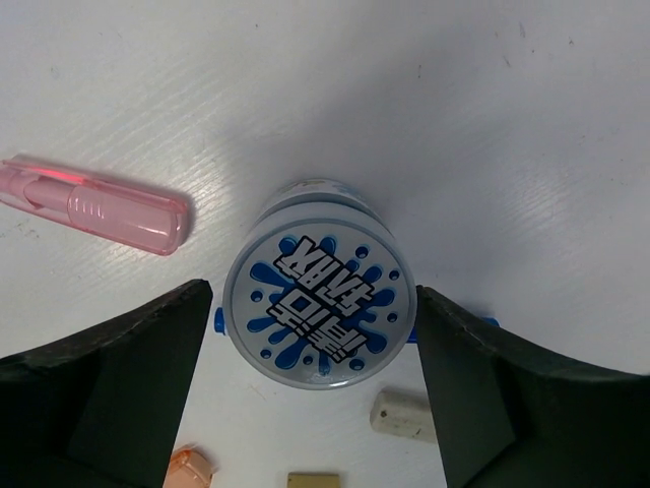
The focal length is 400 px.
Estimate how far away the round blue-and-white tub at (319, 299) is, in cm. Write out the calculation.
Actual span ≈ 6.2 cm
Edge pixels: (244, 245), (406, 340)
Span in pixels = √((406 - 244)² + (340 - 245)²) = 188 px
Depth = focal length · actual span / span in pixels = 400 · 6.2 / 188 = 13.2 cm
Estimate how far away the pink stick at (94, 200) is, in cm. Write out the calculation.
Actual span ≈ 2.8 cm
Edge pixels: (85, 232), (102, 173)
Span in pixels = √((102 - 85)² + (232 - 173)²) = 61 px
Depth = focal length · actual span / span in pixels = 400 · 2.8 / 61 = 18.4 cm
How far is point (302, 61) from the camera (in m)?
0.168
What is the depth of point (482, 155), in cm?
18.3
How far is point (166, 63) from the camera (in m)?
0.167
